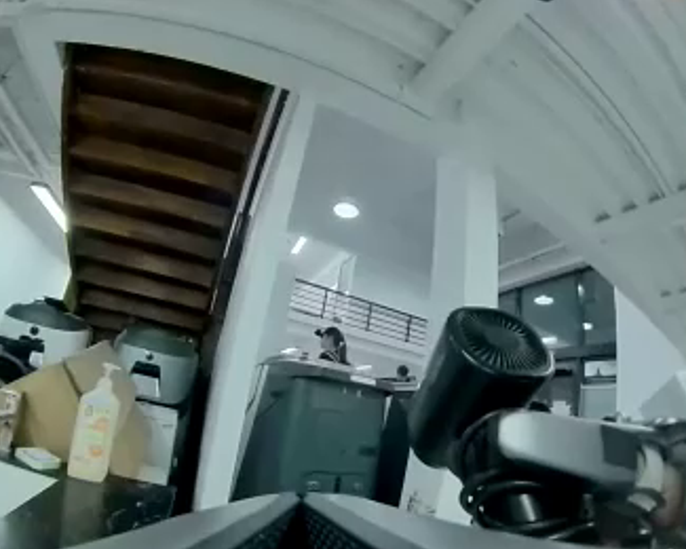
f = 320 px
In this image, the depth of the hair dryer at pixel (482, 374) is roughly 0.17 metres.
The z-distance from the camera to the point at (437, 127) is 1.74 metres.
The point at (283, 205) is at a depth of 1.39 metres.
